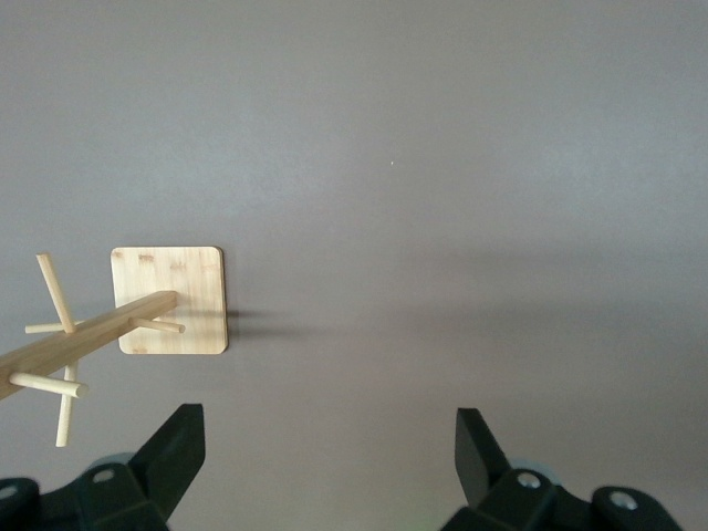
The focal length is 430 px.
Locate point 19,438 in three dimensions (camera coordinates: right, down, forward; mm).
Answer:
(-532, 265, 669)

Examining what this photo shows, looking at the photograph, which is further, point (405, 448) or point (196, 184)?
point (405, 448)

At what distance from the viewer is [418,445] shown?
657 mm

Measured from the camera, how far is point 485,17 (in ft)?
1.86

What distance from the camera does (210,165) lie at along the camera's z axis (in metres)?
0.60

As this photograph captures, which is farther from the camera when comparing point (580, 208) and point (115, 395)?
point (115, 395)

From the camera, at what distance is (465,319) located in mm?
627

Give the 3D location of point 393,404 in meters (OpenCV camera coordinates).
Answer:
(0.054, 0.203, 0.648)

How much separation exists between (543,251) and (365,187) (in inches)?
10.63

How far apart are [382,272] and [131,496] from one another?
20.93 inches

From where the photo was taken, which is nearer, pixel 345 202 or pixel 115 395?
pixel 345 202

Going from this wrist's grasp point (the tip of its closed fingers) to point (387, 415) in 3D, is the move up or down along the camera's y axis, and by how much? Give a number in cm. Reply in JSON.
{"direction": "down", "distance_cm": 15.8}

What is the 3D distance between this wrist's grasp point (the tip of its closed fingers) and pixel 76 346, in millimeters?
347

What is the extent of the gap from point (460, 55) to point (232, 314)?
0.48 m

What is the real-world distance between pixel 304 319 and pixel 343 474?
255 mm

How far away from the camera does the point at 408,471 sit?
0.66m

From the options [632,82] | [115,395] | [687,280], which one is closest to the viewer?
[632,82]

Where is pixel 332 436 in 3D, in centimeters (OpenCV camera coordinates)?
(-3.9, 25.5, 65.7)

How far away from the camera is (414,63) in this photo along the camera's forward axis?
57.7 cm

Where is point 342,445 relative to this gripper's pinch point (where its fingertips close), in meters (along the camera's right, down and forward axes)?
(-0.013, 0.208, 0.495)

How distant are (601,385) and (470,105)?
1.487 feet

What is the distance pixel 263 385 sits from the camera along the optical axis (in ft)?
2.12

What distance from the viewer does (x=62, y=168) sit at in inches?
23.86

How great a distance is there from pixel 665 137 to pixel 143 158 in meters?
0.73

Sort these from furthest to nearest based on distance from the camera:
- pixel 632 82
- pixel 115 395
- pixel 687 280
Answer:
1. pixel 115 395
2. pixel 687 280
3. pixel 632 82

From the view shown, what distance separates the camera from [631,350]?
0.63m

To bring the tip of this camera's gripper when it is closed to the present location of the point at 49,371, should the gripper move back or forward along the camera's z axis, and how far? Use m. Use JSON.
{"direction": "forward", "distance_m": 0.202}
